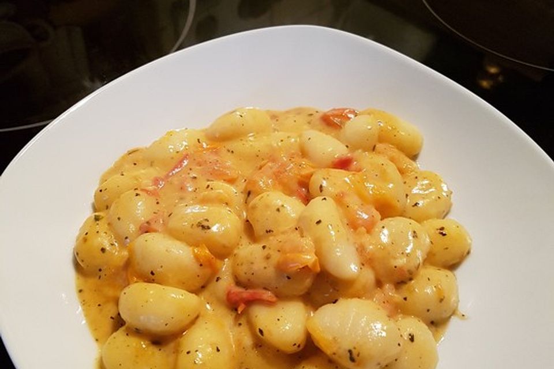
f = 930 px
distance from camera to the diced tomato @ (247,297)?
Answer:
35.4 cm.
I need the width of the gnocchi dumpling @ (169,262).
Answer:
1.8 cm.
What is the true length of the gnocchi dumpling @ (169,262), not its size in pixels?
Answer:
3.3 cm.
Give an estimate of the distance between the diced tomato @ (247,297) and the gnocchi dumpling @ (169,262).
Answer:
3.3 cm.
Give me a length estimate for the diced tomato @ (247,297).
Answer:
1.9 cm.
